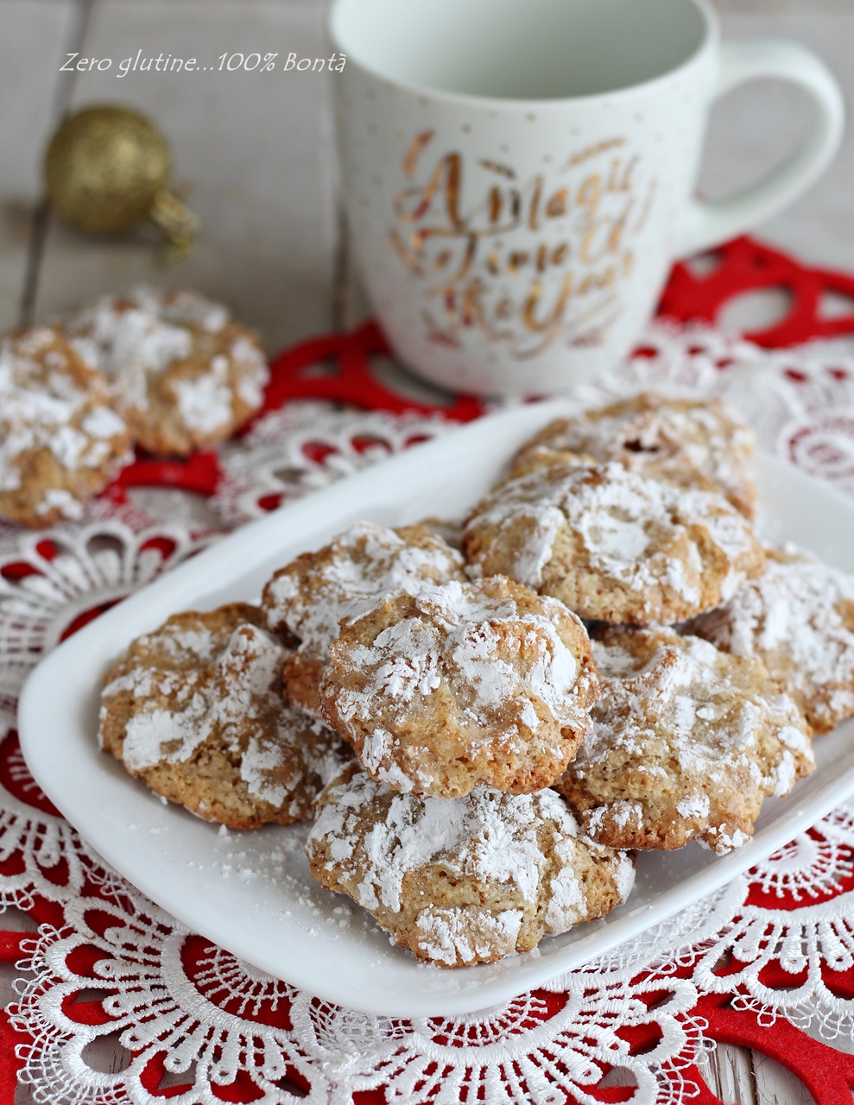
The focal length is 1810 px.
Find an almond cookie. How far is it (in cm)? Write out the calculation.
Position in the image: (463, 868)
Edge pixels: (308, 841), (627, 894)
Size in pixels = √((627 - 308)² + (894 - 841)²) = 323 px
Physical size ≈ 5.4 cm
Distance from the camera = focal length × physical size / size in pixels = 1810 × 5.4 / 323 = 30.3 cm
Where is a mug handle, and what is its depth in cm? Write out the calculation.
Position in the image: (793, 167)
Edge pixels: (718, 244), (806, 50)
Size in pixels = √((806 - 718)² + (244 - 50)²) = 213 px
Physical size ≈ 5.0 cm
Distance from the camera = focal length × physical size / size in pixels = 1810 × 5.0 / 213 = 42.5 cm
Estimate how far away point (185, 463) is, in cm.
41.5
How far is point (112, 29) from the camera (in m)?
0.56
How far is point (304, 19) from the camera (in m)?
0.58
